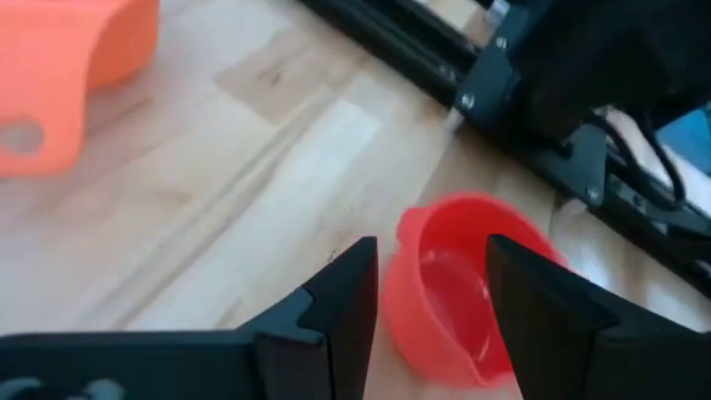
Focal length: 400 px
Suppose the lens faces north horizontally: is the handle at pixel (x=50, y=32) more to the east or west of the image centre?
West
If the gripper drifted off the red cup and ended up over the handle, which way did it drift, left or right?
Left
